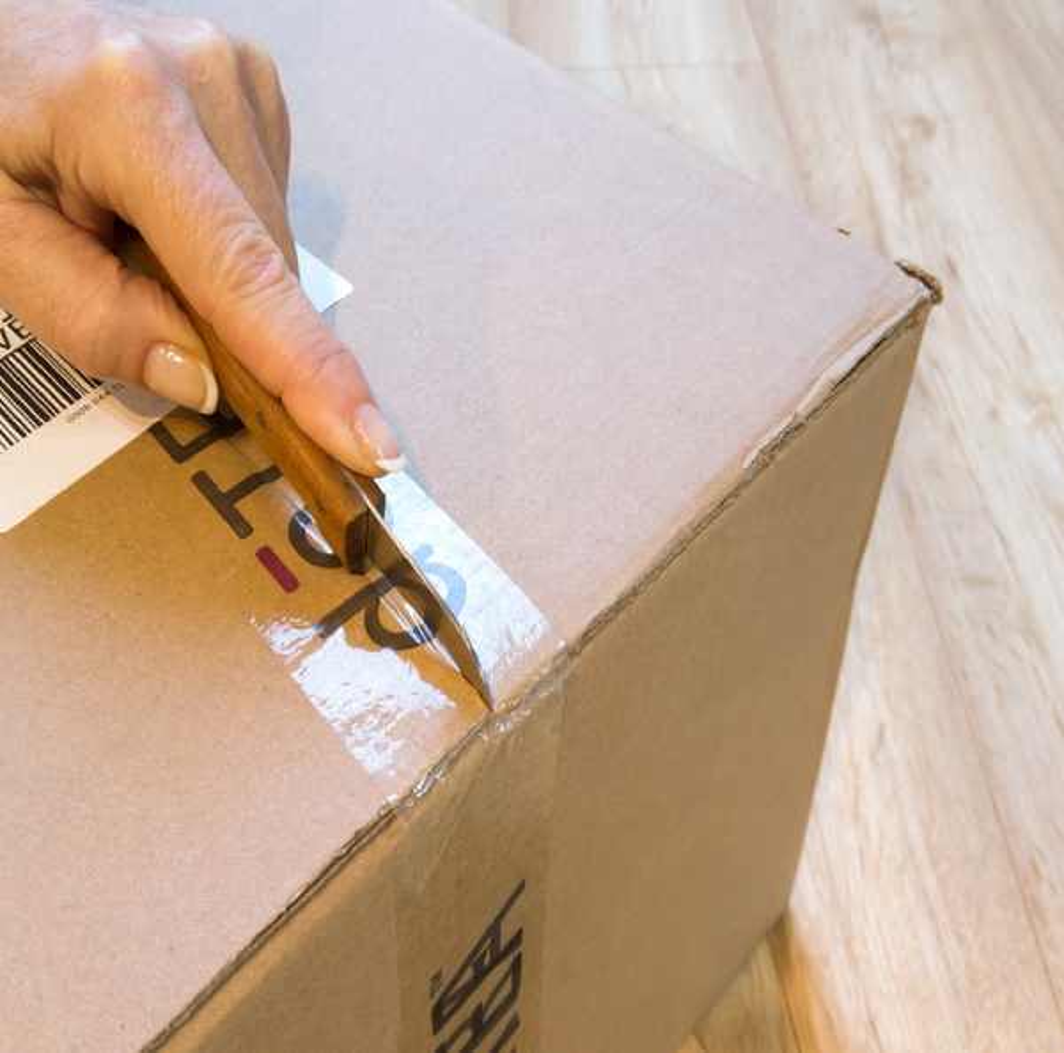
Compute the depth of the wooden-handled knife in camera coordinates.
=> The wooden-handled knife appears at a camera distance of 43 centimeters.
